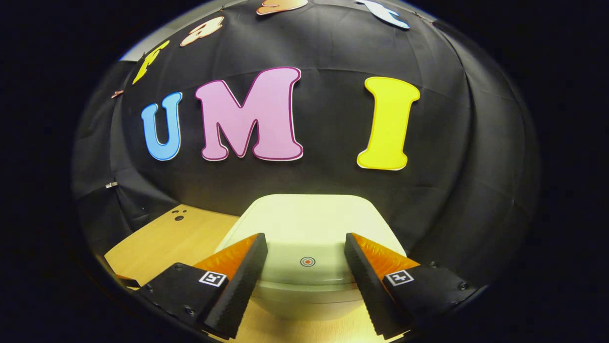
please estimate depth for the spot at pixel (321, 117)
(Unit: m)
0.396 m
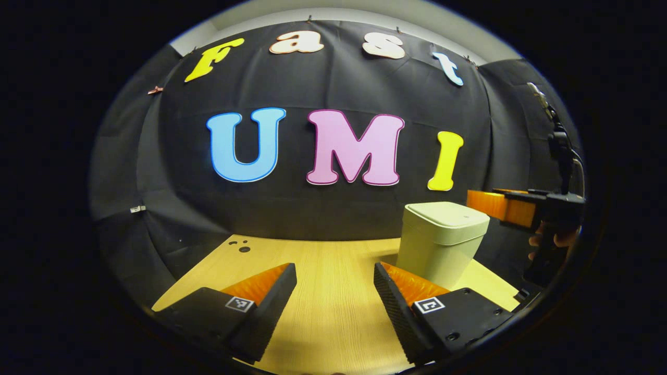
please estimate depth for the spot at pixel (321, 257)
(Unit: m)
0.619 m
